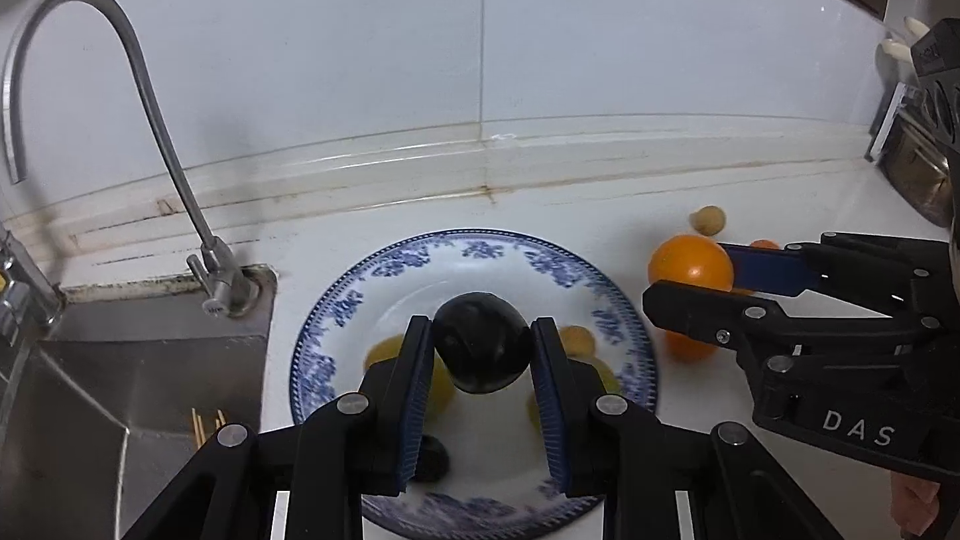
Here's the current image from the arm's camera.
**Question:** open gripper how much for the dark round fruit at (480,336)?
**Answer:** Roughly 2.6 cm.

**Question:** what is distance of the dark round fruit at (480,336) to the camera
**Answer:** Roughly 10.8 cm.

**Question:** If I drew a straight line from the dark round fruit at (480,336) to the orange at (697,261), how long would it be?
**Answer:** Roughly 9.2 cm.

